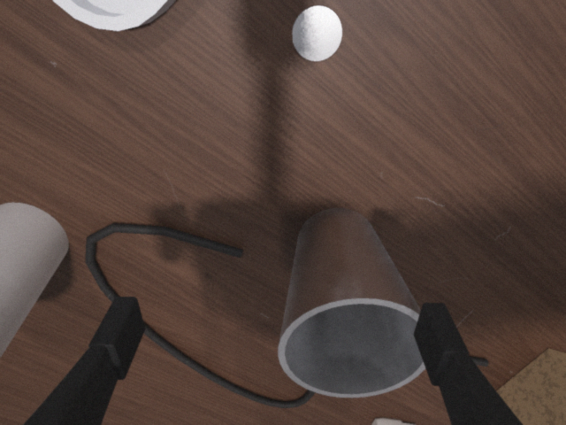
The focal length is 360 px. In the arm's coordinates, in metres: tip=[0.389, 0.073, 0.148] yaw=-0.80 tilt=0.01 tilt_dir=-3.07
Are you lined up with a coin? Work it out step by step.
Coin: at (317, 33)
Spot straight below the gripper: (283, 196)
Gap right in the picture ≈ 0.013 m
Gap up in the picture ≈ 0.086 m
Picture right, in the arm's axes = (cos(yaw), sin(yaw)) = (cos(-0.80), sin(-0.80)) = (0.697, -0.717)
Picture up, in the arm's axes = (-sin(yaw), cos(yaw)) = (0.717, 0.697)
Move = gap right × picture right + gap up × picture up = 0.013 × (0.697, -0.717) + 0.086 × (0.717, 0.697) = (0.071, 0.051) m
Target = tip + move = (0.389, 0.073) + (0.071, 0.051) = (0.460, 0.124) m
Distance to move = √(0.071² + 0.051²) = 0.087 m
Lined up (within 0.02 m)? 0.087 ≥ 0.02, so no
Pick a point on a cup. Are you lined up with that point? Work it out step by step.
Cup: at (348, 333)
Spot straight below the gripper: (283, 196)
Gap right in the picture ≈ 0.038 m
Gap up in the picture ≈ -0.057 m
Picture right, in the arm's axes = (cos(yaw), sin(yaw)) = (cos(-0.80), sin(-0.80)) = (0.697, -0.717)
Picture up, in the arm's axes = (-sin(yaw), cos(yaw)) = (0.717, 0.697)
Move = gap right × picture right + gap up × picture up = 0.038 × (0.697, -0.717) + (-0.057) × (0.717, 0.697) = (-0.014, -0.067) m
Target = tip + move = (0.389, 0.073) + (-0.014, -0.067) = (0.375, 0.006) m
Distance to move = √((-0.014)² + (-0.067)²) = 0.068 m
Lined up (within 0.02 m)? 0.068 ≥ 0.02, so no
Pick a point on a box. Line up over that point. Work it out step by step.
Box: at (539, 390)
Spot straight below the gripper: (283, 196)
Gap right in the picture ≈ 0.198 m
Gap up in the picture ≈ -0.153 m
Picture right, in the arm's axes = (cos(yaw), sin(yaw)) = (cos(-0.80), sin(-0.80)) = (0.697, -0.717)
Picture up, in the arm's axes = (-sin(yaw), cos(yaw)) = (0.717, 0.697)
Move = gap right × picture right + gap up × picture up = 0.198 × (0.697, -0.717) + (-0.153) × (0.717, 0.697) = (0.028, -0.249) m
Target = tip + move = (0.389, 0.073) + (0.028, -0.249) = (0.417, -0.176) m
Distance to move = √(0.028² + (-0.249)²) = 0.251 m
Lined up to begin with (within 0.02 m)? 0.251 ≥ 0.02, so no
